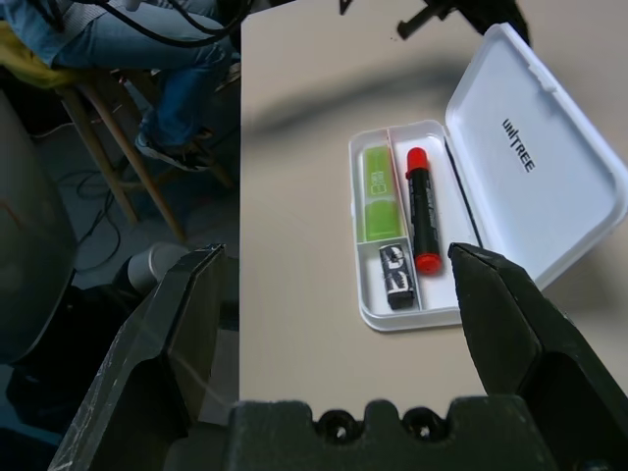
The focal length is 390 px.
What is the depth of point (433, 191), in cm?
30.7
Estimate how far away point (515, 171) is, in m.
0.25
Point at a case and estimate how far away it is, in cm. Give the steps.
Pixel: (531, 183)
Opposite edges: (358, 284), (578, 109)
Size in pixels = sqrt((578 - 358)^2 + (284 - 109)^2) = 281 px
True size: about 16.0 cm
Depth = focal length * true size / size in pixels = 390 * 16.0 / 281 = 22.2 cm
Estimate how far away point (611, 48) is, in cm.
37.9
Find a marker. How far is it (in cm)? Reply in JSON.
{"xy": [426, 242], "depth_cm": 26.4}
